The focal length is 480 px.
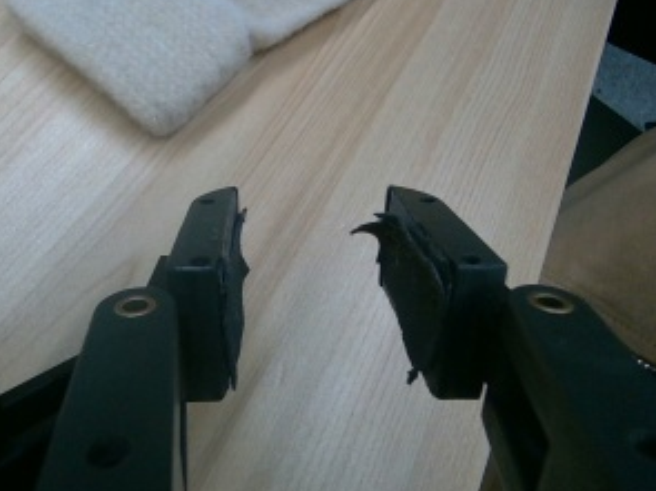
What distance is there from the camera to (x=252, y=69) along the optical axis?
185 millimetres

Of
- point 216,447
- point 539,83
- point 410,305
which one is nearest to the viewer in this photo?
point 410,305

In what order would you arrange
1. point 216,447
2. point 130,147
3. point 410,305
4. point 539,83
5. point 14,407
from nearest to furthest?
point 14,407
point 410,305
point 216,447
point 130,147
point 539,83

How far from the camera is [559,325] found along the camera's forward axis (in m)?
0.072

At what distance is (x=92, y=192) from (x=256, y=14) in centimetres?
9.0

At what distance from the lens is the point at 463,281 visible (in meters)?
0.078

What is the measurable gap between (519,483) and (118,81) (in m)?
0.149

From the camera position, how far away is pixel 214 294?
7.8 centimetres

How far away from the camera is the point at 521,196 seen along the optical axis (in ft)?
0.666

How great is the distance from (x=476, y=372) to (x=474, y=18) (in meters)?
0.206

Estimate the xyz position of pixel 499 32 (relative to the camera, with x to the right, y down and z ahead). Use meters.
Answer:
(0.082, -0.103, 0.239)

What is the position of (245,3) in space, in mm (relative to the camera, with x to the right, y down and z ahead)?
(-31, -91, 176)

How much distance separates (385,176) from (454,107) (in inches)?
2.05

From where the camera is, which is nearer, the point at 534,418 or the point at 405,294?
the point at 534,418

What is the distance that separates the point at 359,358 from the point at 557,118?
0.493 feet

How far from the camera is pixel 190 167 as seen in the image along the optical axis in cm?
16.1

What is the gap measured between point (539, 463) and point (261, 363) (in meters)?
0.091

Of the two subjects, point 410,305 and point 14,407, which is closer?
point 14,407

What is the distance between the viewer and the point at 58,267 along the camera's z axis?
135 millimetres

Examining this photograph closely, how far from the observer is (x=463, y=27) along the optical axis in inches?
9.15

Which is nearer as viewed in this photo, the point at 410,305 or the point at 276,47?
the point at 410,305

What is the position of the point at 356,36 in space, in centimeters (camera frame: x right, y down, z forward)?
(1.2, -9.1, 20.9)

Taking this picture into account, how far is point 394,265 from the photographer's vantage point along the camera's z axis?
0.321 ft
